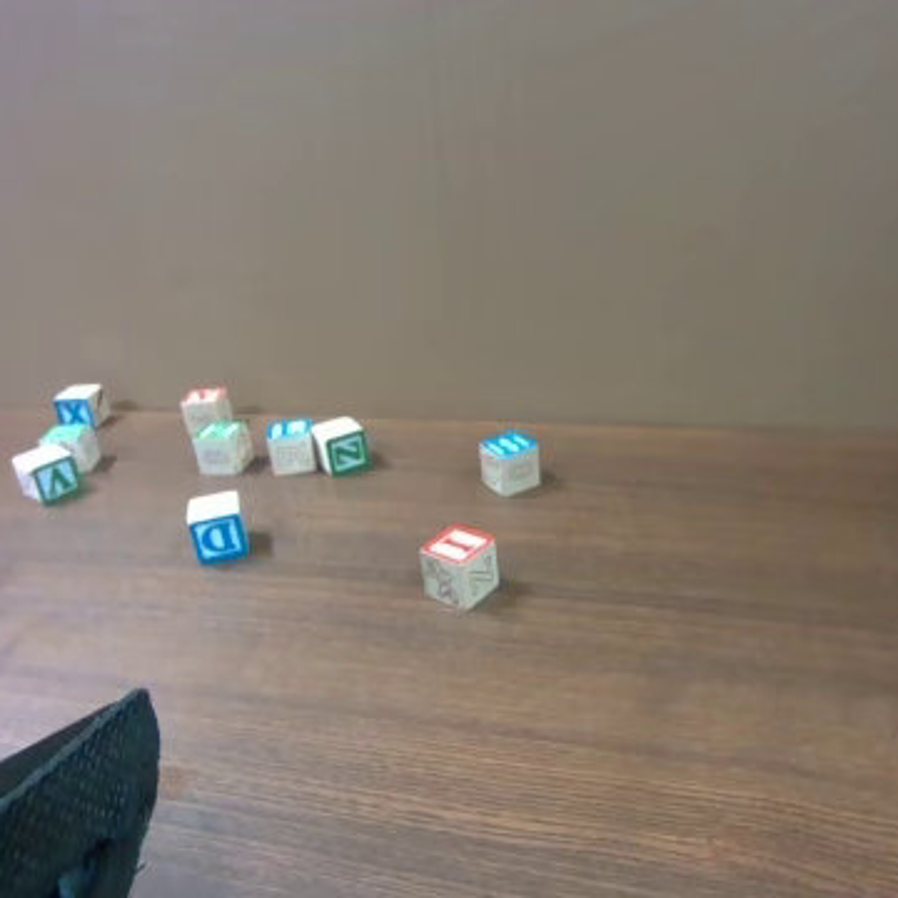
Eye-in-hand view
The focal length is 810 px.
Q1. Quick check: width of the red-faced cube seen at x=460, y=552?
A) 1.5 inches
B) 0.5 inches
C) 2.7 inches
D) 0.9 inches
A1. A) 1.5 inches

